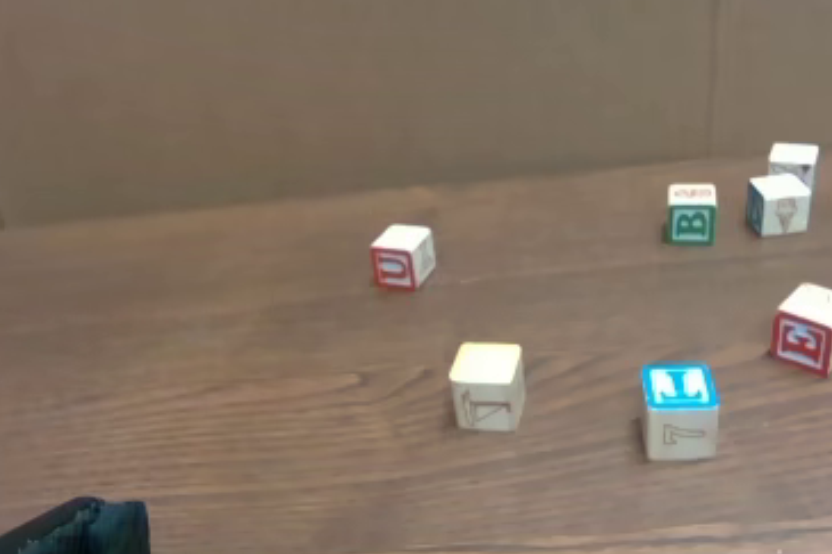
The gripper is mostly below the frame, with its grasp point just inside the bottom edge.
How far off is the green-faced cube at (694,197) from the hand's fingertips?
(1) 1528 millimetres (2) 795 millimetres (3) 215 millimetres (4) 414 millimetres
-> (4)
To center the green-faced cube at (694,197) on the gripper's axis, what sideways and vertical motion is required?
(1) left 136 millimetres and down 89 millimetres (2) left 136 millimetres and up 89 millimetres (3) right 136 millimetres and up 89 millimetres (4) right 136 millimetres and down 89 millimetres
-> (4)
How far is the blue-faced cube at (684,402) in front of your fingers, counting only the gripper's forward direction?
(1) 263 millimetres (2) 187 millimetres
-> (2)
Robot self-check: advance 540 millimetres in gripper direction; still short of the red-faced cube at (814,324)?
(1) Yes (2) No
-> (2)
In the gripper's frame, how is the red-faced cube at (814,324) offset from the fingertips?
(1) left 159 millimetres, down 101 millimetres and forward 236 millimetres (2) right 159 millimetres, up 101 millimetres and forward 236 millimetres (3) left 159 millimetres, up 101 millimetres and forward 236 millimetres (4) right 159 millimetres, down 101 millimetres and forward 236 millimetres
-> (4)
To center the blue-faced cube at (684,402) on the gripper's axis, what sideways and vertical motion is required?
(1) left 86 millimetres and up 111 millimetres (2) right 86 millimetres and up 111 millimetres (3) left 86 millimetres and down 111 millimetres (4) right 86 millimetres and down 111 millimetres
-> (4)
